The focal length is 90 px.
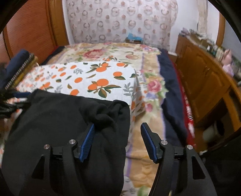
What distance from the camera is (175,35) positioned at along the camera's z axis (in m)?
1.256

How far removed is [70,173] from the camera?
0.132 feet

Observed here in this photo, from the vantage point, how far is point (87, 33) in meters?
1.595

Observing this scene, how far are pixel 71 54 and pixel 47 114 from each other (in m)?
1.153

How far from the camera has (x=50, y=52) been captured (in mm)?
928

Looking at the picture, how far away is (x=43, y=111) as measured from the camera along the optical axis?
5.09 inches

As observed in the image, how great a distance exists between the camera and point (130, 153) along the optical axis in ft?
1.053

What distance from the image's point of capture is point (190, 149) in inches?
2.14

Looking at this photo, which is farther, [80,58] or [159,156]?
[80,58]

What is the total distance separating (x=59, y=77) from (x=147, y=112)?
1.340ft

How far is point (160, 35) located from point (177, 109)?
1662mm

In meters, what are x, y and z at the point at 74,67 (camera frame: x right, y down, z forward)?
(-0.129, -0.097, 0.245)

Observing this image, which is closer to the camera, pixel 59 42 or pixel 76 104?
pixel 76 104

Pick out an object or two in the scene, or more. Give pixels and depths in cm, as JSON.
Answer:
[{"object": "floral blanket", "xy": [114, 52], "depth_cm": 93.0}]

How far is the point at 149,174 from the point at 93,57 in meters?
1.031

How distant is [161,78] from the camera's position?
615 mm

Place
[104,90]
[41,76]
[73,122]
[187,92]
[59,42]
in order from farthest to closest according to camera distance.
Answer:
[59,42] → [187,92] → [41,76] → [104,90] → [73,122]

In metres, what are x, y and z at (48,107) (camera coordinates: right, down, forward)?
(-0.128, 0.013, 0.137)
